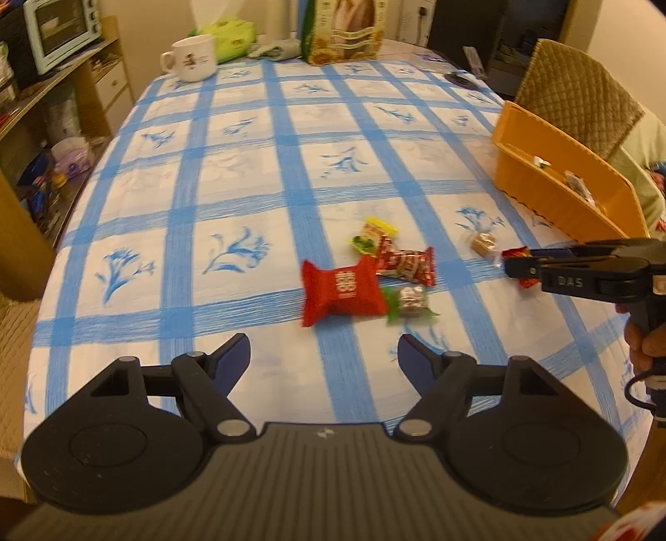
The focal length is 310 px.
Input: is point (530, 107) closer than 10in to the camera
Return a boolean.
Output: false
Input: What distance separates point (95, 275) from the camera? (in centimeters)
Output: 23cm
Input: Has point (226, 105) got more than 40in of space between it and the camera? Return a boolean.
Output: false
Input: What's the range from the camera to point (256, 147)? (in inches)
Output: 14in
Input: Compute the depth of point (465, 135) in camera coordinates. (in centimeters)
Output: 41cm
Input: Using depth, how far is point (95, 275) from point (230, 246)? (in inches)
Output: 5in
